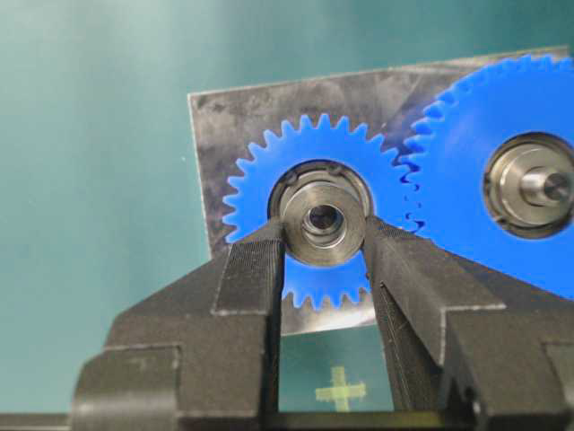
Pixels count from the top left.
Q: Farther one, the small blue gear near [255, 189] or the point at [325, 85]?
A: point at [325, 85]
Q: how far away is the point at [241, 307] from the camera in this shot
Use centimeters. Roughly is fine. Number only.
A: 9
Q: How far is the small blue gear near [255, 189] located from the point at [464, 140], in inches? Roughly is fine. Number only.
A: 3
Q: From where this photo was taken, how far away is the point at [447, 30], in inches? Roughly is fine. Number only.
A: 9
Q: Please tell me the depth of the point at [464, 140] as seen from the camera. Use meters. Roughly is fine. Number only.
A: 0.19
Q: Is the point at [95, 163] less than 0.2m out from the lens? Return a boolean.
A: false
